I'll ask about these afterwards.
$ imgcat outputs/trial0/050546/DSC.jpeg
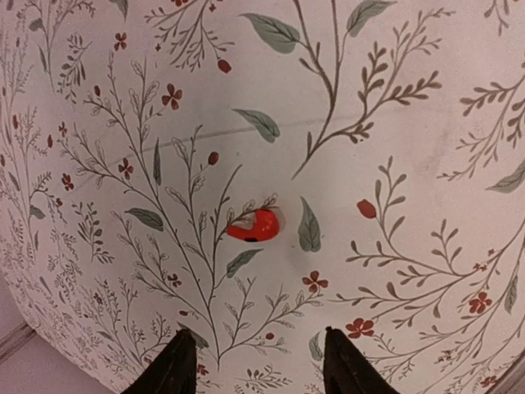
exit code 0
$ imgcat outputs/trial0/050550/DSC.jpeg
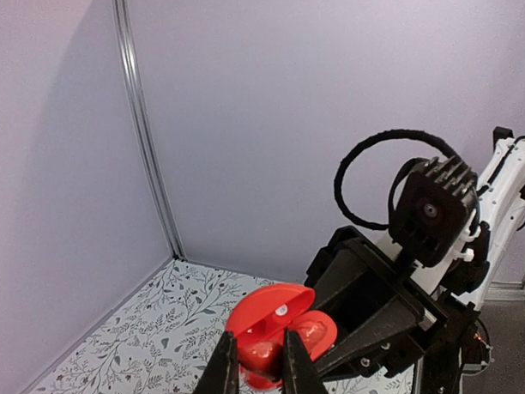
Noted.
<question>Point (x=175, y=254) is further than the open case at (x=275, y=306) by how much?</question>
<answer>807 mm</answer>
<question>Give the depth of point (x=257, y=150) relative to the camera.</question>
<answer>669 mm</answer>
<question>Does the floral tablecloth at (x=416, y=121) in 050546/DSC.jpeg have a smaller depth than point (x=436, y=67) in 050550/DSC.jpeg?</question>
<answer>yes</answer>
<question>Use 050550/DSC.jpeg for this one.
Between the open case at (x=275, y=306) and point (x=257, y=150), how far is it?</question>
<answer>571 mm</answer>
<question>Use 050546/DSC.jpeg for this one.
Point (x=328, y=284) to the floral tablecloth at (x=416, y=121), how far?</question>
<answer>100 mm</answer>
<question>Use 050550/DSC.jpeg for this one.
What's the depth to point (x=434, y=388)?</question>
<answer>363 mm</answer>
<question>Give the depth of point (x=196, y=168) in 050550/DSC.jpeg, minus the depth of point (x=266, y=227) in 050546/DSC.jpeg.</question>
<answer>616 mm</answer>
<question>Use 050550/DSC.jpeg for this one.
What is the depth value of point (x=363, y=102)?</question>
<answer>527 mm</answer>
